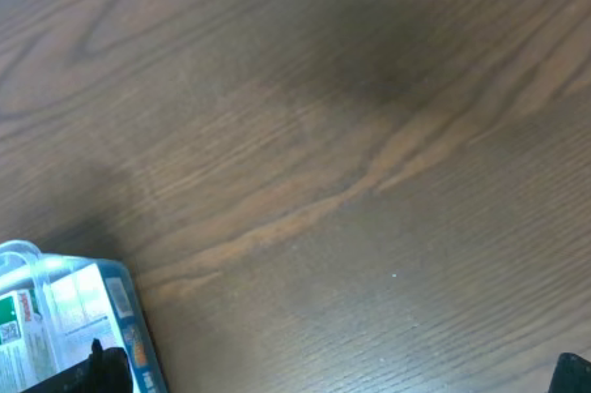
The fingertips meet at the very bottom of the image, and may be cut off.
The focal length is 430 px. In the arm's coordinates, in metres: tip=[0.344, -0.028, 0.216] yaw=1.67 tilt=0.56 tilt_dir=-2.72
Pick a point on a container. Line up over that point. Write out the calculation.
Container: at (22, 303)
Spot straight below the gripper: (400, 307)
Error right in the image: about -0.275 m
Error up in the image: about 0.002 m
Image right, in the arm's axes = (cos(yaw), sin(yaw)) = (cos(1.67), sin(1.67)) = (-0.099, 0.995)
Image up, in the arm's axes = (-sin(yaw), cos(yaw)) = (-0.995, -0.099)
Move = error right * image right + error up * image up = -0.275 * (-0.099, 0.995) + 0.002 * (-0.995, -0.099) = (0.025, -0.274) m
Goal = tip + move = (0.344, -0.028) + (0.025, -0.274) = (0.369, -0.302) m
Distance to move = sqrt(0.025^2 + (-0.274)^2) = 0.275 m
Lined up to begin with (within 0.02 m)? 0.275 >= 0.02, so no
